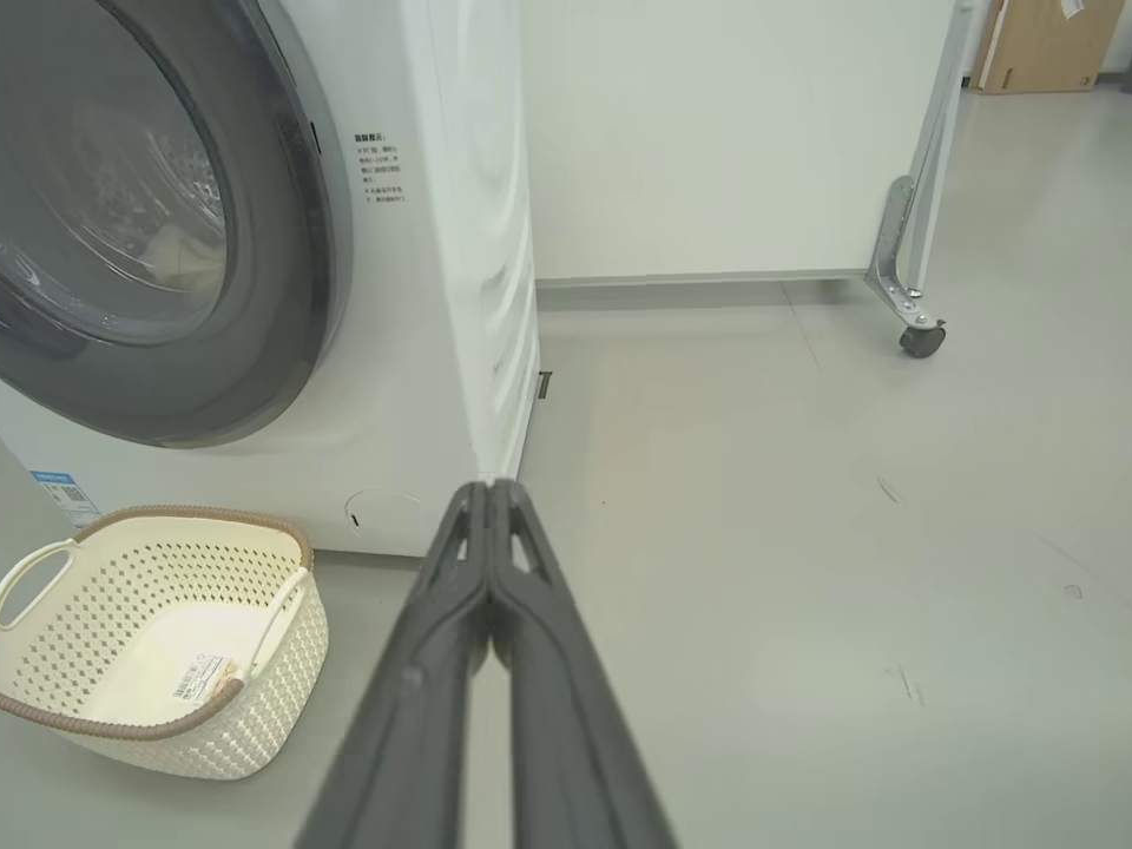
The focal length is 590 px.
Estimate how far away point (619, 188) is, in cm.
101.4
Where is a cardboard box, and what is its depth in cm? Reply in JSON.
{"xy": [1047, 37], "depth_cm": 211.6}
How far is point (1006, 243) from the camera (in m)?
1.188
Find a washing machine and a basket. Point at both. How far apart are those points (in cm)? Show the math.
Washing machine: at (241, 214), depth ≈ 41.5 cm
Basket: at (157, 656), depth ≈ 63.3 cm
Offset in the image plane ≈ 44.8 cm
Depth offset = 63.3 - 41.5 = 21.8 cm
Distance = √(offset in the image plane² + depth offset²) = √(44.8² + 21.8²) = 49.8 cm
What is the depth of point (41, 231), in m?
0.548
